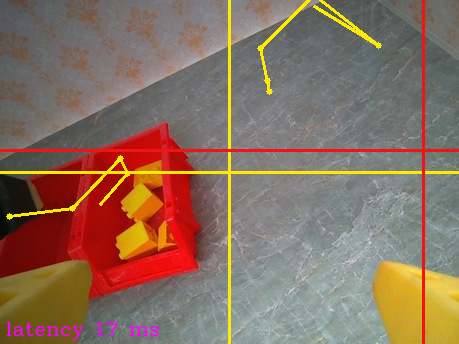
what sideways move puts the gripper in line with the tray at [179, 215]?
5.6 cm left

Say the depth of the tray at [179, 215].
29.7 cm

